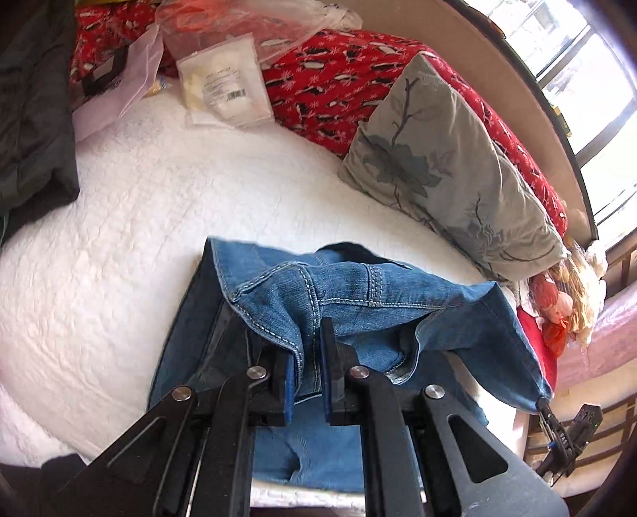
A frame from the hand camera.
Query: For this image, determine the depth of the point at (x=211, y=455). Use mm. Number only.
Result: 40
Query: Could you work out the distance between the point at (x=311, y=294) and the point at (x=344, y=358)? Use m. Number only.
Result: 0.042
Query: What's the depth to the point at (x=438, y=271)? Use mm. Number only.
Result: 440
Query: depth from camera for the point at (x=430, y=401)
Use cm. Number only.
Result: 5.8
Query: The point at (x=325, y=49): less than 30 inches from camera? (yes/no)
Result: yes
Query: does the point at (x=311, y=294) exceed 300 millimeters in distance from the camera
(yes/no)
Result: no
